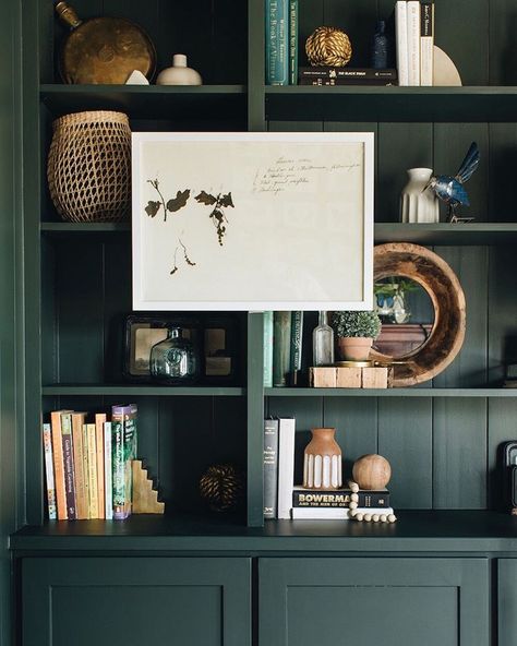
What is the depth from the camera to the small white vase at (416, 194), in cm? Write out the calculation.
Edges: (420, 167), (420, 223)
True size across the view ≈ 15.9 cm
Apparent size = 223 - 167 = 56 px
Focal length ≈ 770 px
Distance = focal length × true size / apparent size = 770 × 15.9 / 56 = 218.6 cm
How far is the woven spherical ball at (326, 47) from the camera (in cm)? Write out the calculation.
Edges: (305, 47), (352, 47)
True size across the view ≈ 13.3 cm
Apparent size = 352 - 305 = 47 px
Distance = focal length × true size / apparent size = 770 × 13.3 / 47 = 217.9 cm
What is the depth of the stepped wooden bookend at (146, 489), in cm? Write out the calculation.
Edges: (140, 460), (139, 514)
True size across the view ≈ 15.6 cm
Apparent size = √((140 - 139)² + (514 - 460)²) = 54 px
Distance = focal length × true size / apparent size = 770 × 15.6 / 54 = 222.4 cm
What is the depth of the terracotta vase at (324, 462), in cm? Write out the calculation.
Edges: (323, 427), (323, 489)
True size across the view ≈ 18.0 cm
Apparent size = 489 - 427 = 62 px
Distance = focal length × true size / apparent size = 770 × 18.0 / 62 = 223.5 cm
